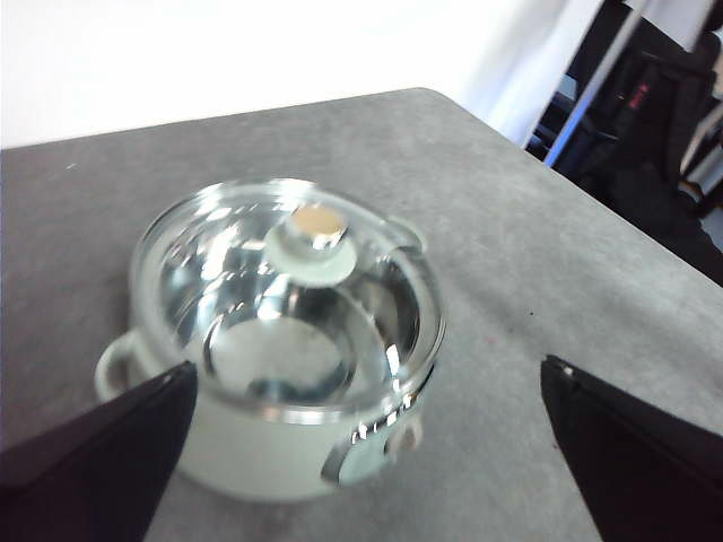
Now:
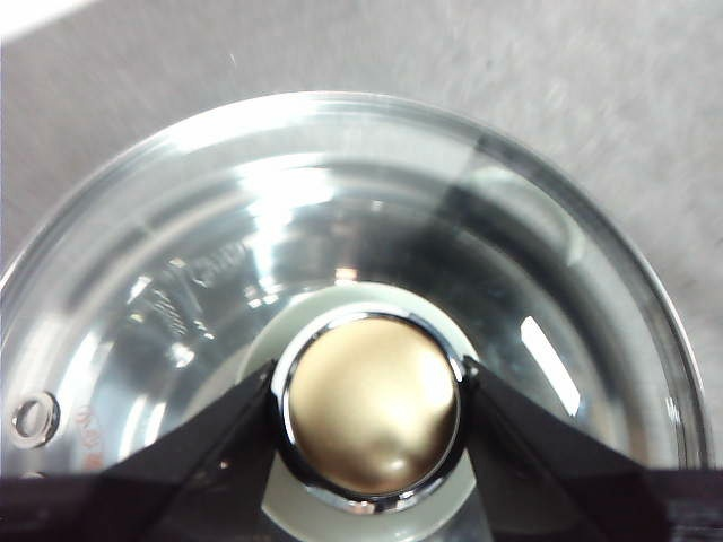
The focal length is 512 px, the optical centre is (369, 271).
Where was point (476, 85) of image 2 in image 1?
[395, 210]
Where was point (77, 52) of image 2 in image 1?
[154, 148]
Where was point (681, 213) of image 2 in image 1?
[509, 295]
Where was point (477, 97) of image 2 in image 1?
[395, 216]
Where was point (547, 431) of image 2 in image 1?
on the gripper
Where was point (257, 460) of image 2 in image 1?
on the gripper
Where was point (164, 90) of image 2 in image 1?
[205, 177]
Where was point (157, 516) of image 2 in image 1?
on the gripper
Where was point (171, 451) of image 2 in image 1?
on the gripper
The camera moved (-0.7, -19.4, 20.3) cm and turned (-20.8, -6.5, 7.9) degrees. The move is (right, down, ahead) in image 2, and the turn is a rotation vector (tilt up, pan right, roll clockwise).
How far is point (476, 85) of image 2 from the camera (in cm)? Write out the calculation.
In image 1: (395, 210)
Lens distortion: small
Corrected for the turn = (395, 210) rotated by (20.8, 6.5, -7.9) degrees = (437, -6)
Parallax in y = -6 - 85 = -91 px
Pixels from centre = -6 - 271 = -277 px
Depth = (focal length * move down - pixels from centre * move ahead) / parallax = (512 * (-19.4) - (-277) * 20.3) / (-91) = (-9932.8 - (-5623.1)) / (-91) = -4309.7 / (-91) = 47.4 cm
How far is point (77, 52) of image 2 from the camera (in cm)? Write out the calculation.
In image 1: (154, 148)
Lens distortion: small
Corrected for the turn = (154, 148) rotated by (20.8, 6.5, -7.9) degrees = (162, -33)
Parallax in x = 162 - 77 = 85 px
Pixels from centre = 162 - 369 = -207 px
Depth = (focal length * move right - pixels from centre * move ahead) / parallax = (512 * (-0.7) - (-207) * 20.3) / 85 = (-358.4 - (-4202.1)) / 85 = 3843.7 / 85 = 45.2 cm
